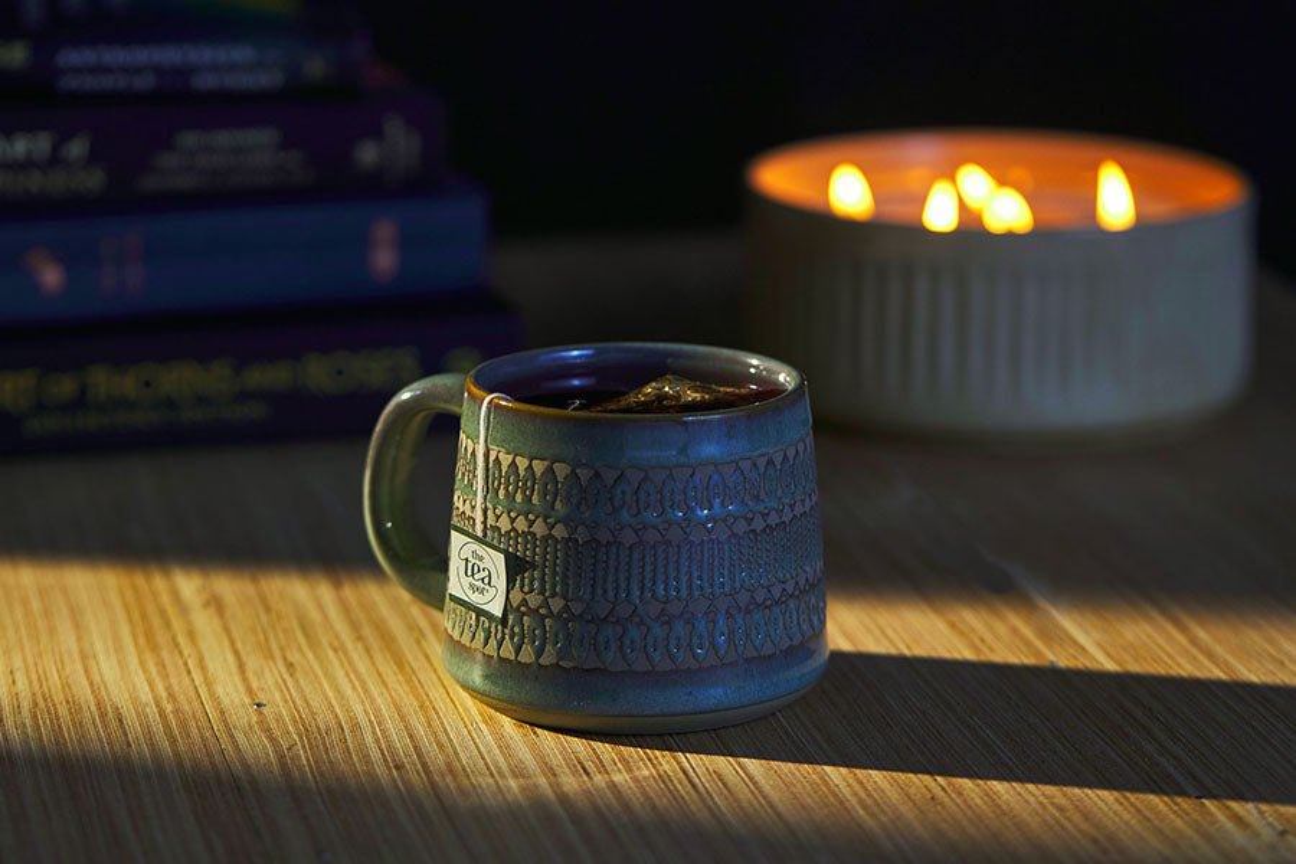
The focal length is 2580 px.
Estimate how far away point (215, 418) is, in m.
0.935
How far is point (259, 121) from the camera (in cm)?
94.1
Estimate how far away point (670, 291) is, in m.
1.148
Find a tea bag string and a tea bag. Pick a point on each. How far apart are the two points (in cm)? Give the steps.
Tea bag string: pixel (483, 455), depth: about 67.7 cm
Tea bag: pixel (678, 398), depth: about 68.7 cm
Gap in the image plane: about 5.4 cm
Depth gap = 68.7 - 67.7 = 1.0 cm
Total distance = sqrt(gap in the image plane^2 + depth gap^2) = sqrt(5.4^2 + 1.0^2) = 5.5 cm
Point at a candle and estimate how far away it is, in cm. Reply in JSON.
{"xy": [1002, 281], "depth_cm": 90.4}
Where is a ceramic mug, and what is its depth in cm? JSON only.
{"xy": [615, 537], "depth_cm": 66.4}
